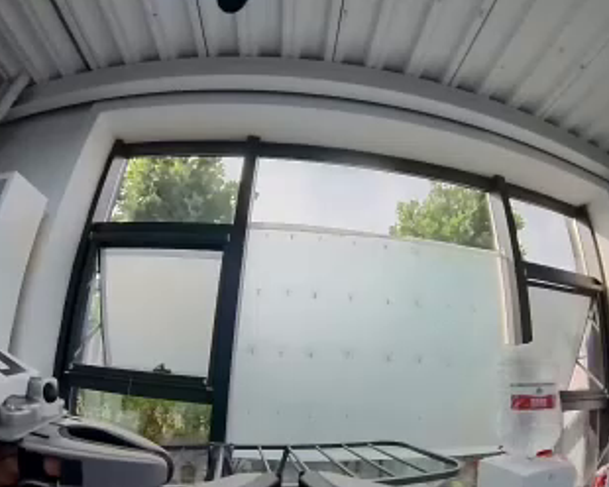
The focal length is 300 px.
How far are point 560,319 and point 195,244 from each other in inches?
93.25

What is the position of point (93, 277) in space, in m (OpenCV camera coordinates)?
(-1.227, 0.137, 1.516)

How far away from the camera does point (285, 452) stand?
841mm

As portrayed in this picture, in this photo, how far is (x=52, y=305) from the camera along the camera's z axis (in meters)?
1.226

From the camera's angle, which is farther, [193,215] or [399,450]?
[193,215]

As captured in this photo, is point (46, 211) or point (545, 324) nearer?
point (46, 211)

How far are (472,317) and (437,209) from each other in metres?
0.723

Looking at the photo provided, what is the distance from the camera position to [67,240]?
138.3cm

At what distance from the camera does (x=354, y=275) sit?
64.18 inches

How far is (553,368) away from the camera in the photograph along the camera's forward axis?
0.873m

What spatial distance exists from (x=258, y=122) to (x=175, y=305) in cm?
115.7

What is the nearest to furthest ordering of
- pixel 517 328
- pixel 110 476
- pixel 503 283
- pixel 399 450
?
pixel 110 476, pixel 399 450, pixel 517 328, pixel 503 283

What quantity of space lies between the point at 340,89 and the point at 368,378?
5.176 feet

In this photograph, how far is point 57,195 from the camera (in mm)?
1350

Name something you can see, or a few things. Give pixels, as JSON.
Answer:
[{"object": "rack", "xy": [350, 458]}]

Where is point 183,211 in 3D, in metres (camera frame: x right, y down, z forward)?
(-0.712, -0.215, 1.743)

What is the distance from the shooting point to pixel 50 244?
124.6 centimetres

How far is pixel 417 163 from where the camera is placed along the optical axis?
6.538 ft
